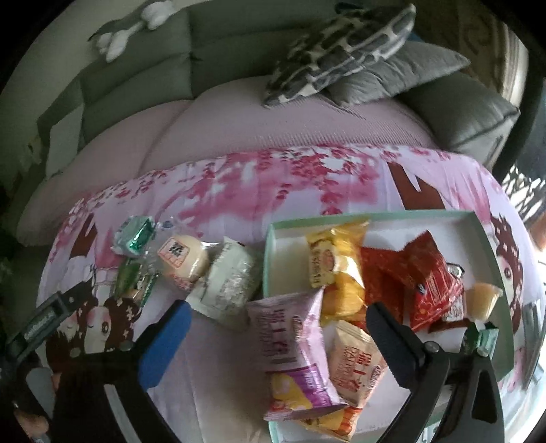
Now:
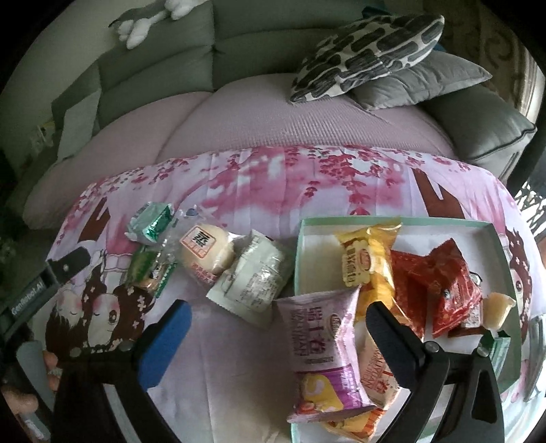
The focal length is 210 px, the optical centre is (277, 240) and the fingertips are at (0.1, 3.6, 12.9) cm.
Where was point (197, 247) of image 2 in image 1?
[173, 257]
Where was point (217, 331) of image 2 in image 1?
[197, 335]
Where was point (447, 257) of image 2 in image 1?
[421, 251]
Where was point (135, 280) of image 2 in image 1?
[122, 292]
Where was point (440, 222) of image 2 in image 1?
[417, 214]
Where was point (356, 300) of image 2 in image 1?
[320, 301]
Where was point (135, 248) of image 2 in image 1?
[121, 261]
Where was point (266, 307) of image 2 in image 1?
[239, 311]
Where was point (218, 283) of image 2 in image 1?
[194, 290]
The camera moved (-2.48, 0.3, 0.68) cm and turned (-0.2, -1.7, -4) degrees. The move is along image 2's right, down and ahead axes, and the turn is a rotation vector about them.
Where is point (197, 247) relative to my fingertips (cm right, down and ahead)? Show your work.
Match in image 1: (173, 257)
Lens distortion: too large to triangulate
Estimated depth: about 19.6 cm
Right of the camera: about -7.8 cm
Down from the camera: about 0.7 cm
Offset = (right, down, depth) - fingertips = (-7.8, 0.7, 19.6) - (0.1, 3.6, 12.9) = (-7.9, -2.9, 6.7) cm
Between the fingers? no
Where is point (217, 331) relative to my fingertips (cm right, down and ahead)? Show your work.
Match in image 1: (197, 335)
Lens distortion: too large to triangulate
Estimated depth: about 19.3 cm
Right of the camera: about -6.0 cm
Down from the camera: about 9.2 cm
Offset = (right, down, depth) - fingertips = (-6.0, 9.2, 19.3) - (0.1, 3.6, 12.9) = (-6.1, 5.6, 6.4) cm
Between the fingers? no
